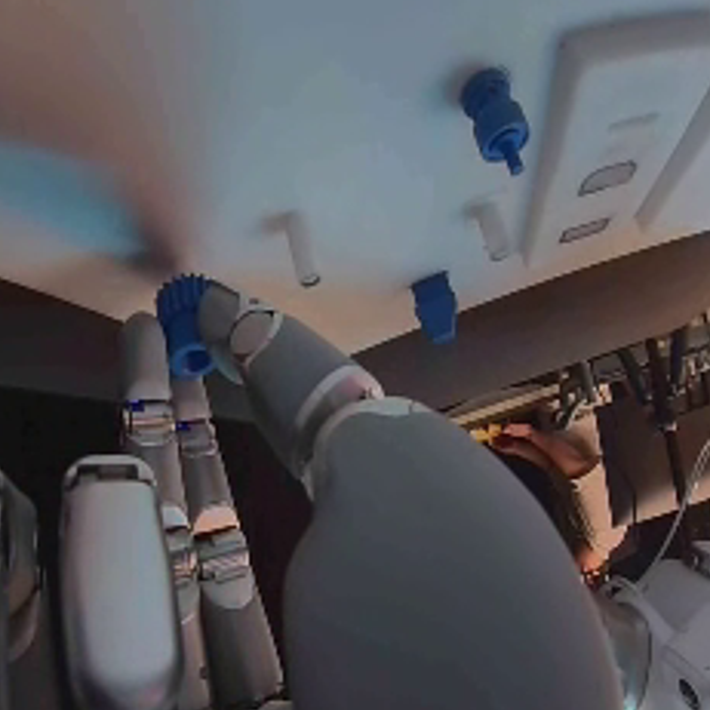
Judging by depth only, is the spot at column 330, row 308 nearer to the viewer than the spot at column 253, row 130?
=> no
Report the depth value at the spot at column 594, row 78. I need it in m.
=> 0.10
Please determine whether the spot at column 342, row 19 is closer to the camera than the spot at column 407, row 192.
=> yes
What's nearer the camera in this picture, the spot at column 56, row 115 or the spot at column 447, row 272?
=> spot at column 56, row 115
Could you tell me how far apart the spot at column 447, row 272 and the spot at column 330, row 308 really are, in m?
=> 0.06
